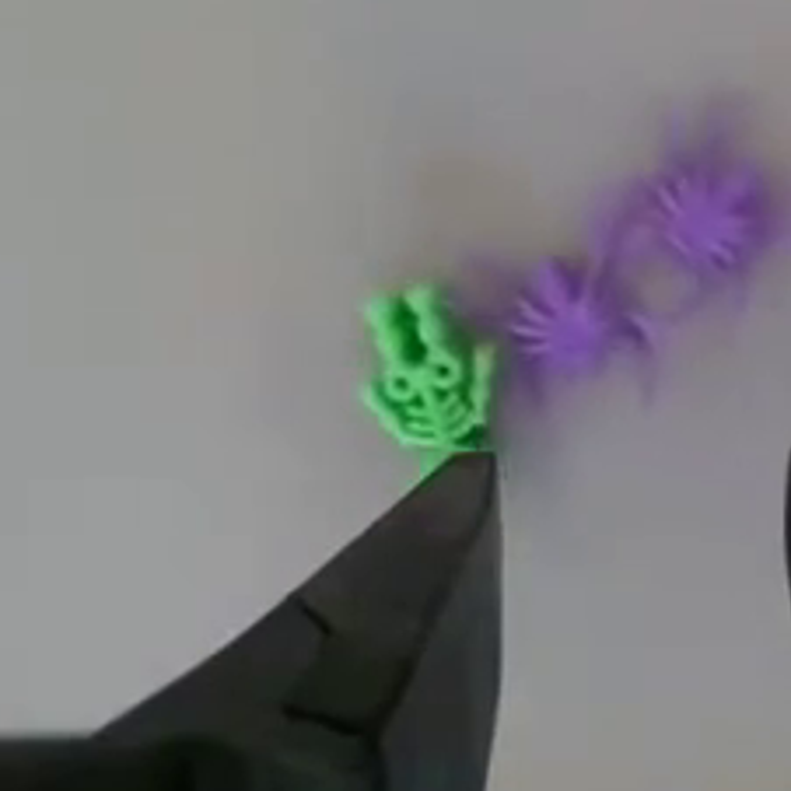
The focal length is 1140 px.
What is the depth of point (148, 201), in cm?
17.0
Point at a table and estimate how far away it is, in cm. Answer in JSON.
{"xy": [638, 484], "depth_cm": 16.9}
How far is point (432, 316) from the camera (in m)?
0.16
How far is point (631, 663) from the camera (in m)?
0.17
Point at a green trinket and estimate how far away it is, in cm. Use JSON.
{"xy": [425, 379], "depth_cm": 15.9}
